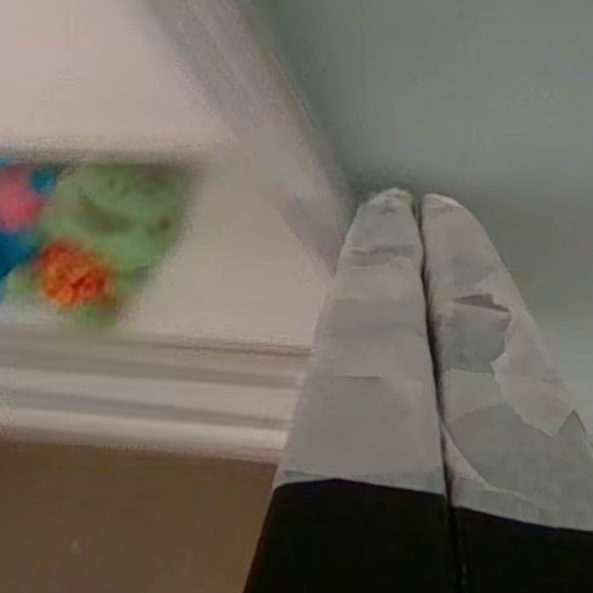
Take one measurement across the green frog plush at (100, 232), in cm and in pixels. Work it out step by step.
True size ≈ 14.1 cm
Endpoints: (45, 206), (160, 260)
Size in the image = √((160 - 45)² + (260 - 206)²) = 127 px
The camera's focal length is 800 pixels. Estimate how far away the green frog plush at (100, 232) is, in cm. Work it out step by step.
Depth = focal length × true size / size in the image = 800 × 14.1 / 127 = 88.8 cm
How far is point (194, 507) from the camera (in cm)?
88.0
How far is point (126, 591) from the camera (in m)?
0.860
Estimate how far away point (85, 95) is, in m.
0.376
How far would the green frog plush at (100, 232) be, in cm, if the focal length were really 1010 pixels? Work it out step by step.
Depth = focal length × true size / size in the image = 1010 × 14.1 / 127 = 112.1 cm
